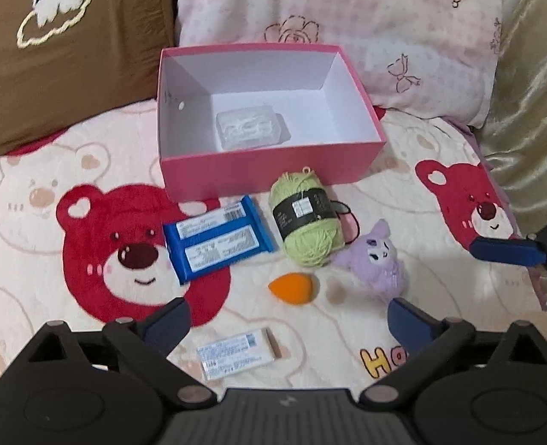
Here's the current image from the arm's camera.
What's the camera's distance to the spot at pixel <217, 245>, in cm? Depth: 39.5 centimeters.
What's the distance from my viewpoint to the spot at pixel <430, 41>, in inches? The spot at pixel <430, 41> sits about 18.3 inches away.
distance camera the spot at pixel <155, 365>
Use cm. It's 6.8 centimeters away.
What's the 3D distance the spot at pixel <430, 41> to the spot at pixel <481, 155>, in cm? About 26.1 centimeters.
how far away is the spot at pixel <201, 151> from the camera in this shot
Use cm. The depth is 46.7 centimeters.
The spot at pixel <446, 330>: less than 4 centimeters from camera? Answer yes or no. No
